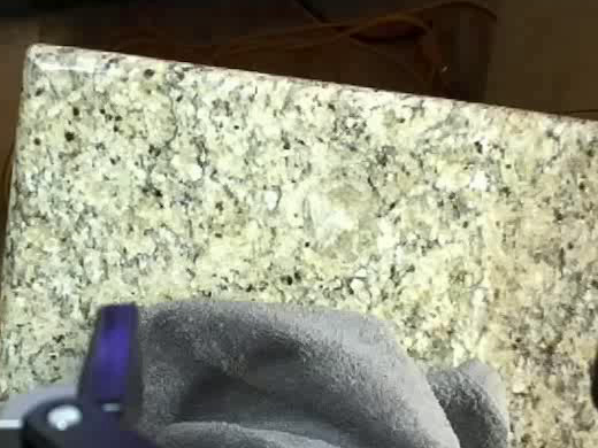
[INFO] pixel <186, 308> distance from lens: 0.56 meters
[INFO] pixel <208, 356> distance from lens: 0.57 meters
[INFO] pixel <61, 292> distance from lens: 0.57 meters
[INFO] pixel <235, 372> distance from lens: 0.57 meters
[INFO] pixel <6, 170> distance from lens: 1.38 meters
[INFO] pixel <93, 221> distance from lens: 0.57 meters
